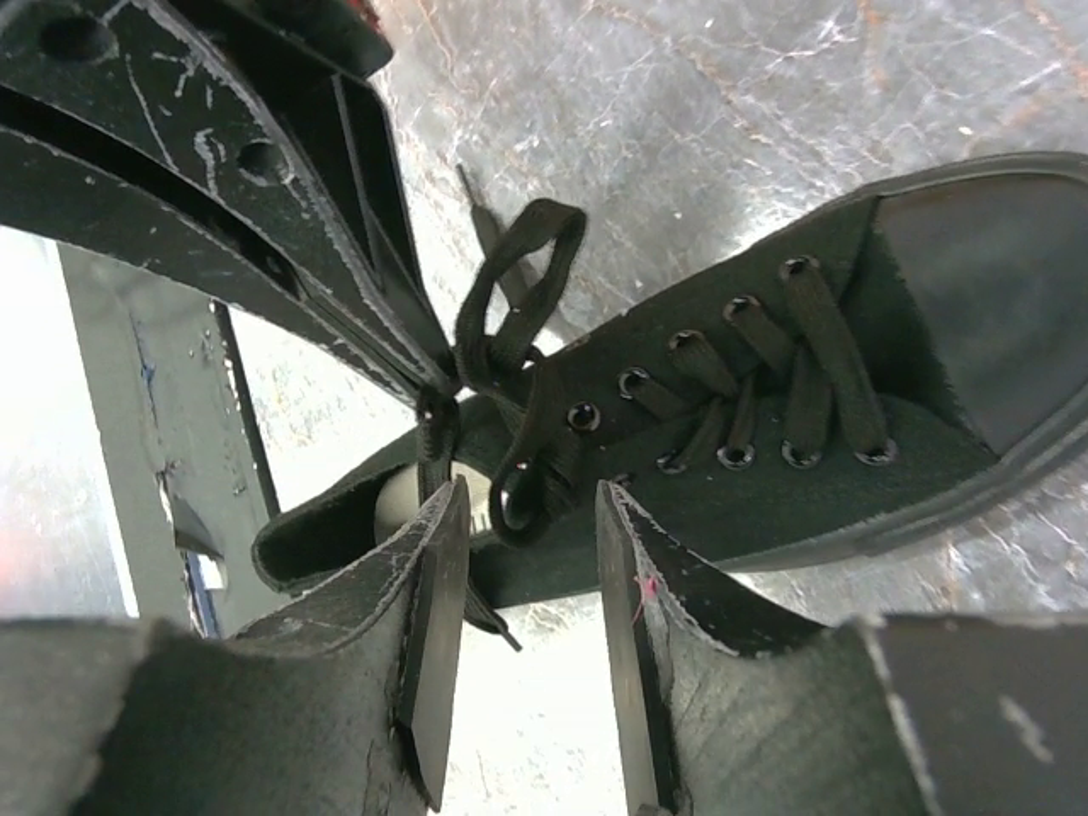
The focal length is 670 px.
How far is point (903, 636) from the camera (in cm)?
3.4
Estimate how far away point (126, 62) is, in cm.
8.8
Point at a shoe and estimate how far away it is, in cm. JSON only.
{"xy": [867, 378], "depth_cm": 15.1}
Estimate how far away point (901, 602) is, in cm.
18.8
